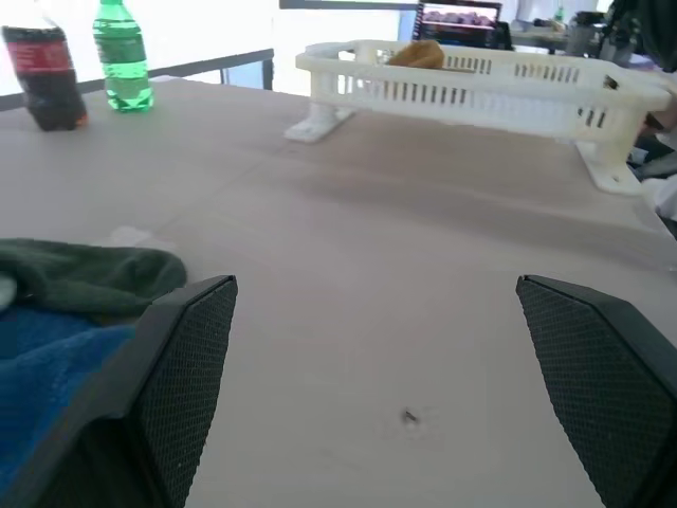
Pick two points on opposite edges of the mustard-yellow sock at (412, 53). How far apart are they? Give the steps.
Real size ≈ 5.8 cm
Edge pixels: (396, 52), (443, 55)
Size in the image = √((443 - 396)² + (55 - 52)²) = 47 px
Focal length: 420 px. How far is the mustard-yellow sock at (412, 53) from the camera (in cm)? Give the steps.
Distance from the camera = focal length × real size / size in the image = 420 × 5.8 / 47 = 51.8 cm
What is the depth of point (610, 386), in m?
0.068
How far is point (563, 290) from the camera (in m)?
0.086
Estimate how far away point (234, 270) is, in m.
0.278
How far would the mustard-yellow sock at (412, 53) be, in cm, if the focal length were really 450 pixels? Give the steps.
Distance from the camera = focal length × real size / size in the image = 450 × 5.8 / 47 = 55.5 cm
